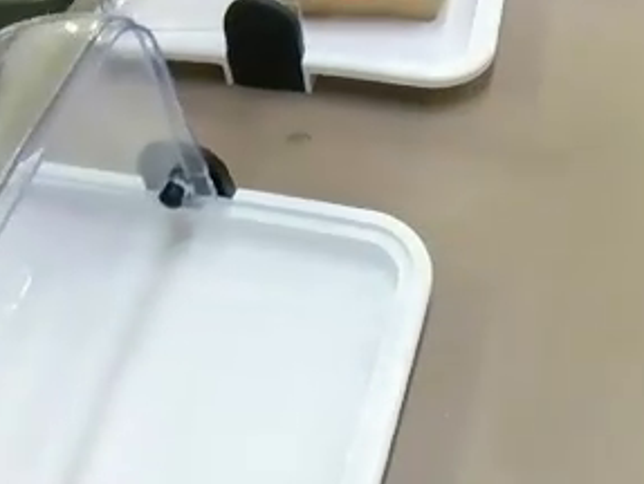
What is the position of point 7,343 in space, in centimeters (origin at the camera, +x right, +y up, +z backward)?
(-19.2, -6.0, -46.9)

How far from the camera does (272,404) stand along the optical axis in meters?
0.43

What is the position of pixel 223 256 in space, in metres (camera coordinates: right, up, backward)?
(-0.059, -0.008, -0.485)

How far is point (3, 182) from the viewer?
0.972ft

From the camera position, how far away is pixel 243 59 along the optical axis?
55.7 centimetres

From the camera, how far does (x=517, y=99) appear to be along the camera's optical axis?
1.796 feet

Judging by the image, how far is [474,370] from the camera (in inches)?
17.16

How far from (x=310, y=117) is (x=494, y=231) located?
15.3cm

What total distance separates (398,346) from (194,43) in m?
0.28

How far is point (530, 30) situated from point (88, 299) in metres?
0.37

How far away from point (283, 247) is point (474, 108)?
0.17 meters

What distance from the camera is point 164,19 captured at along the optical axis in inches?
24.19

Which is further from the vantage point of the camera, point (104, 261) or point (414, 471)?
point (104, 261)

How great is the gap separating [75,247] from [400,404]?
9.26 inches

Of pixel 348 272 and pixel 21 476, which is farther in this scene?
pixel 348 272

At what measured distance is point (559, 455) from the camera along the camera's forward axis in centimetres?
40.3

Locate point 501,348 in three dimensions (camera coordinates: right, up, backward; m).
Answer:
(0.100, -0.059, -0.442)

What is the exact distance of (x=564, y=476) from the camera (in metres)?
0.40

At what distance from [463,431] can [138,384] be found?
18.1 centimetres

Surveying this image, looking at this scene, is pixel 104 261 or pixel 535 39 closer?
pixel 104 261

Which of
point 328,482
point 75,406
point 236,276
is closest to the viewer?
point 328,482

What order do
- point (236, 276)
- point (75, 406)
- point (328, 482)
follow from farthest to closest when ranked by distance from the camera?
1. point (236, 276)
2. point (75, 406)
3. point (328, 482)

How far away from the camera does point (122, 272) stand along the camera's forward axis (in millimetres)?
487
